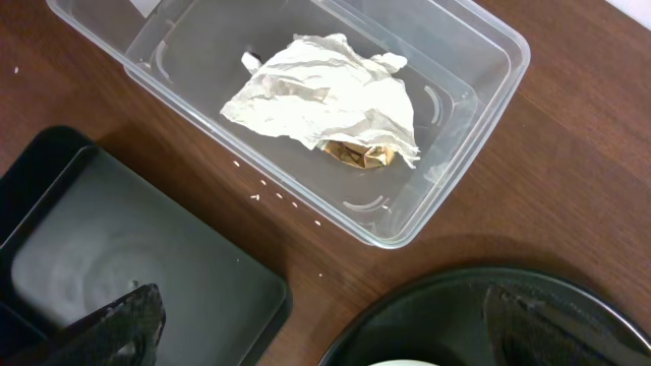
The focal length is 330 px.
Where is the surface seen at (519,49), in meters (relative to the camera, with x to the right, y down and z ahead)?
(0.139, -0.097, 0.236)

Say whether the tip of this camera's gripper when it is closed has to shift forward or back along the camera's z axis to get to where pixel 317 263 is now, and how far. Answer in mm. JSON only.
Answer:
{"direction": "forward", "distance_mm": 224}

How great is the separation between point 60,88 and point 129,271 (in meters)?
0.20

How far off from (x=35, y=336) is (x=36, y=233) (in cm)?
9.4

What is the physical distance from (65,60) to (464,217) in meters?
0.44

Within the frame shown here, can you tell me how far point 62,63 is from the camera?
1.126 feet

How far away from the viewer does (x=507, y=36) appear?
23.8 cm

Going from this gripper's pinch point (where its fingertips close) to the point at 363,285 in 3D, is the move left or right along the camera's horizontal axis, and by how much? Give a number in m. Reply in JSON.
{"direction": "right", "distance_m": 0.036}

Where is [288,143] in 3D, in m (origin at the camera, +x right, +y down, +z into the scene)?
(-0.039, -0.040, 0.331)

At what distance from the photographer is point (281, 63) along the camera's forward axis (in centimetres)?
29.2

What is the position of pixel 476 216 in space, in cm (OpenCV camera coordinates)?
(14.9, 3.2, 32.8)

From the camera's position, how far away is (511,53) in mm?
245

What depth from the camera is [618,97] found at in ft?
1.14

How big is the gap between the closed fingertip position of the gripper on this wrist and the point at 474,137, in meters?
0.19

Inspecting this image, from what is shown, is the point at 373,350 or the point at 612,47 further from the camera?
the point at 612,47

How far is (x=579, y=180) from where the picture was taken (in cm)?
33.4

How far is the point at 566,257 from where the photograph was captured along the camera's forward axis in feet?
1.06

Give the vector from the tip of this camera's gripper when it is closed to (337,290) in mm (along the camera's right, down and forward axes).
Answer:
(11, 68, 221)

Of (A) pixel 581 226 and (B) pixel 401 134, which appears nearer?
(B) pixel 401 134

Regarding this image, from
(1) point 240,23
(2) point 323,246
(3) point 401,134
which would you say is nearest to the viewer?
(3) point 401,134

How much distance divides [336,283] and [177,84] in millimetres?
257

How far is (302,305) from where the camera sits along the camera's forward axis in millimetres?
314

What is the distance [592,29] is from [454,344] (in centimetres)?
36.5

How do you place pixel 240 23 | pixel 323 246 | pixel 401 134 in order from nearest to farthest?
pixel 401 134 → pixel 323 246 → pixel 240 23

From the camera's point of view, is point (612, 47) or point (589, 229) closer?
point (589, 229)

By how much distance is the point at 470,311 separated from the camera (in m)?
0.31

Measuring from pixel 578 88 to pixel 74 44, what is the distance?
53.7 centimetres
